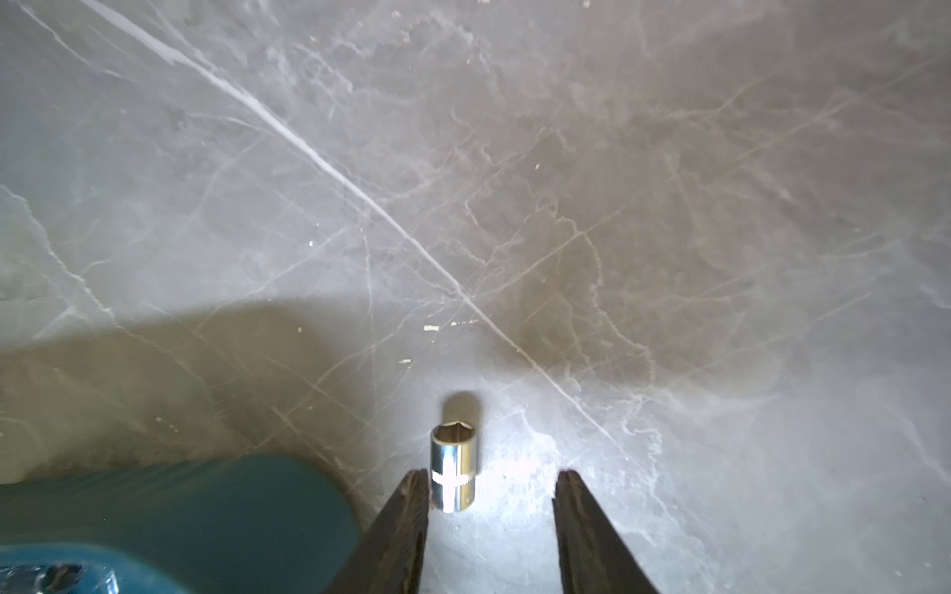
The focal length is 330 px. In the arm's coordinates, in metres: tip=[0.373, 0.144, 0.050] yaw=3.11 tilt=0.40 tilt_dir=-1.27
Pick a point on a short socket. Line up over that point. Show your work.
Short socket: at (453, 452)
Where the gripper would land: (497, 421)
Error right in the picture ≈ -0.016 m
Error up in the picture ≈ -0.008 m
Picture right, in the arm's axes = (cos(yaw), sin(yaw)) = (cos(3.11), sin(3.11)) = (-1.000, 0.032)
Picture up, in the arm's axes = (-sin(yaw), cos(yaw)) = (-0.032, -1.000)
Move = error right × picture right + error up × picture up = -0.016 × (-1.000, 0.032) + (-0.008) × (-0.032, -1.000) = (0.016, 0.007) m
Target = tip + move = (0.373, 0.144) + (0.016, 0.007) = (0.389, 0.151) m
Length of the move = √(0.016² + 0.007²) = 0.017 m
Lined up already (within 0.02 m)? 0.017 < 0.02, so yes
